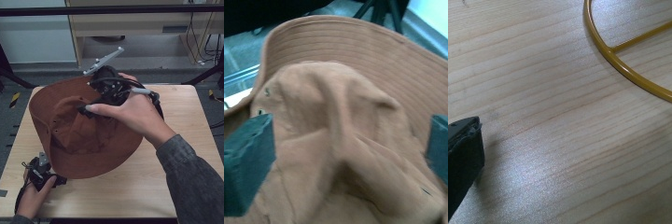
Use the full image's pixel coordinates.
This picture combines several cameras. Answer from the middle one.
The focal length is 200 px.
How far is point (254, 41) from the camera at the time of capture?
143.6 cm

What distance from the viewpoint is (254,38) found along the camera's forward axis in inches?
57.12

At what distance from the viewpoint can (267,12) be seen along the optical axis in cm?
124.3

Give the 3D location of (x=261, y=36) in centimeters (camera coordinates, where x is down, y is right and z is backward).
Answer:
(-54.8, -54.1, -146.5)

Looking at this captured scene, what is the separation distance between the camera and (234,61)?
1.33 m

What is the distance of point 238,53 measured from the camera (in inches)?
53.74

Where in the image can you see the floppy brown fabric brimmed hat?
(345, 135)

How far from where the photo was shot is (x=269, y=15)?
4.158ft

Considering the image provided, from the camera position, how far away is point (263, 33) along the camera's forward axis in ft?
4.90

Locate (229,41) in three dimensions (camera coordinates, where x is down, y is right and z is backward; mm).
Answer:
(-500, -757, -1417)

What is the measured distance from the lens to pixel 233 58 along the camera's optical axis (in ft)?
4.39
